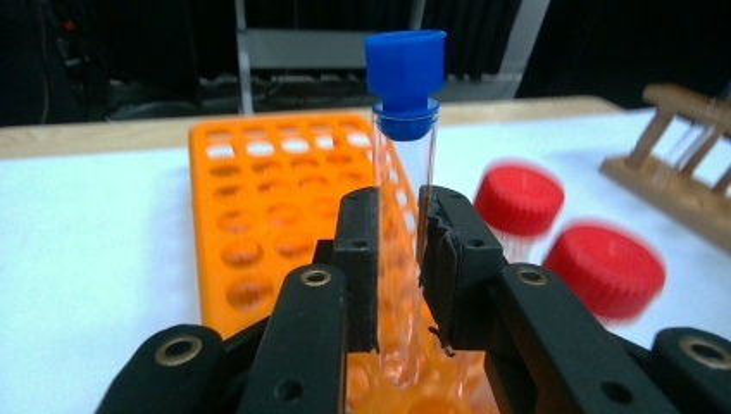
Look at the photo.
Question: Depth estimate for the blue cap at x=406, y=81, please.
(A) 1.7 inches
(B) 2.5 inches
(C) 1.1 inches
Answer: (B)

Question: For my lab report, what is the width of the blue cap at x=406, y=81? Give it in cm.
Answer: 1.3 centimeters

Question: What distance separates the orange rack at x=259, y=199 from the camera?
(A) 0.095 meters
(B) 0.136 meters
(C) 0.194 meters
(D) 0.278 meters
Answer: (C)

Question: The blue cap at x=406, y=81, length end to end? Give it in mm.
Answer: 18 millimeters

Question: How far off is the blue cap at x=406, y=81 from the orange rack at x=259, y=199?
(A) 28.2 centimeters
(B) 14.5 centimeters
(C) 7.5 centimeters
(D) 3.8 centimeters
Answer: (B)

